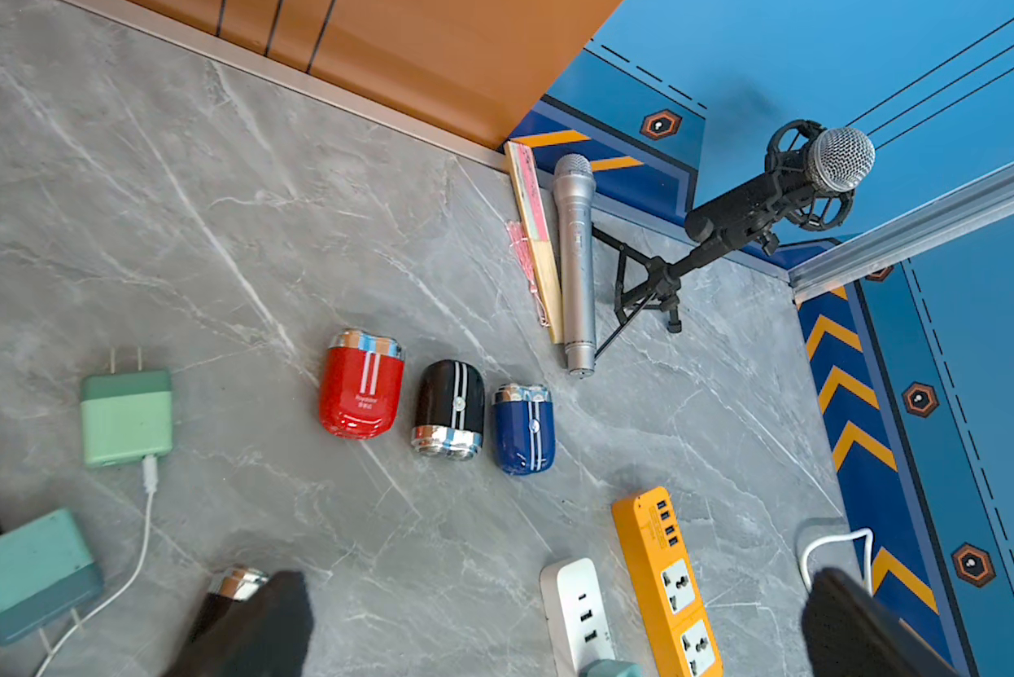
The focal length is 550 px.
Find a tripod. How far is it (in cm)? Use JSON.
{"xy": [797, 189], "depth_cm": 48.8}
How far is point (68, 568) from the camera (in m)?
0.27
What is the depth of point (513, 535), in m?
0.45
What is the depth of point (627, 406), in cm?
57.7
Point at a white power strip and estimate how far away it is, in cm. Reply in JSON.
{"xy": [581, 622], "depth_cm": 43.0}
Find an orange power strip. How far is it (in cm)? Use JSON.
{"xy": [669, 595], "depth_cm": 48.4}
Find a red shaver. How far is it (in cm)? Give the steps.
Pixel: (360, 384)
Opposite edges: (322, 379), (400, 392)
Span in pixels = √((400 - 322)² + (392 - 379)²) = 79 px
Real span ≈ 5.4 cm
Distance from the camera = focal length × real span / span in pixels = 550 × 5.4 / 79 = 37.6 cm
